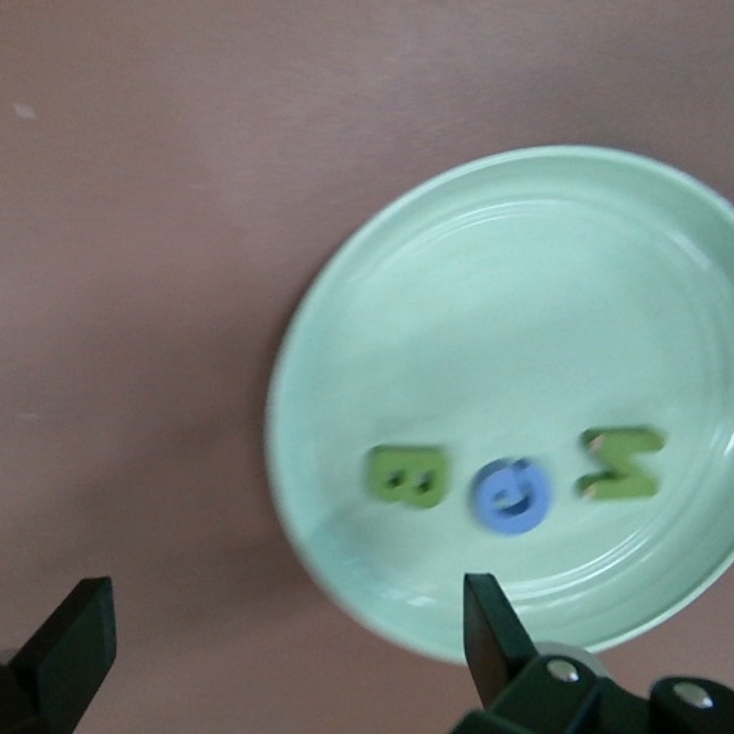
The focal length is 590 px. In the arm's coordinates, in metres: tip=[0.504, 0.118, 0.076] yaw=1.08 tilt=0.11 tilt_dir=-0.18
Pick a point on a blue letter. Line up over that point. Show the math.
Blue letter: pixel (509, 496)
Where the gripper would land: (291, 503)
Offset right in the image: about 0.088 m
Offset up in the image: about -0.010 m
Image right, in the arm's axes = (cos(yaw), sin(yaw)) = (cos(1.08), sin(1.08)) = (0.471, 0.882)
Image up, in the arm's axes = (-sin(yaw), cos(yaw)) = (-0.882, 0.471)
Move = offset right * image right + offset up * image up = 0.088 * (0.471, 0.882) + (-0.010) * (-0.882, 0.471) = (0.050, 0.073) m
Target = tip + move = (0.504, 0.118) + (0.050, 0.073) = (0.554, 0.191) m
Distance to move = sqrt(0.050^2 + 0.073^2) = 0.088 m
Lined up before the move (within 0.02 m)? 0.088 >= 0.02, so no
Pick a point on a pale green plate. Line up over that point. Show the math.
Pale green plate: pixel (690, 246)
Where the gripper would land: (291, 503)
Offset right in the image: about 0.147 m
Offset up in the image: about 0.089 m
Image right, in the arm's axes = (cos(yaw), sin(yaw)) = (cos(1.08), sin(1.08)) = (0.471, 0.882)
Image up, in the arm's axes = (-sin(yaw), cos(yaw)) = (-0.882, 0.471)
Move = offset right * image right + offset up * image up = 0.147 * (0.471, 0.882) + 0.089 * (-0.882, 0.471) = (-0.009, 0.172) m
Target = tip + move = (0.504, 0.118) + (-0.009, 0.172) = (0.495, 0.290) m
Distance to move = sqrt((-0.009)^2 + 0.172^2) = 0.172 m
Lined up before the move (within 0.02 m)? 0.172 >= 0.02, so no
